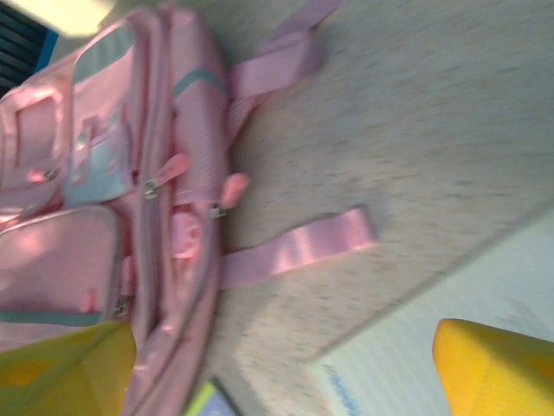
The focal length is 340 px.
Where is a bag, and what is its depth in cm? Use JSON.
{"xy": [104, 199], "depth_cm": 29.1}
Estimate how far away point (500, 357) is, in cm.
6.7
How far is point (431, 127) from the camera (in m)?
0.209
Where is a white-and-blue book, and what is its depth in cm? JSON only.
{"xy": [415, 355], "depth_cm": 18.9}
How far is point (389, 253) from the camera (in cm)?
20.8
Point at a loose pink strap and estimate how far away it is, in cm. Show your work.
Location: (303, 247)
Edges: (288, 231), (300, 267)
Apparent span = √((300 − 288)² + (267 − 231)²) = 38 px
Physical span ≈ 2.6 cm
Depth = focal length × physical span / apparent span = 340 × 2.6 / 38 = 23.3 cm
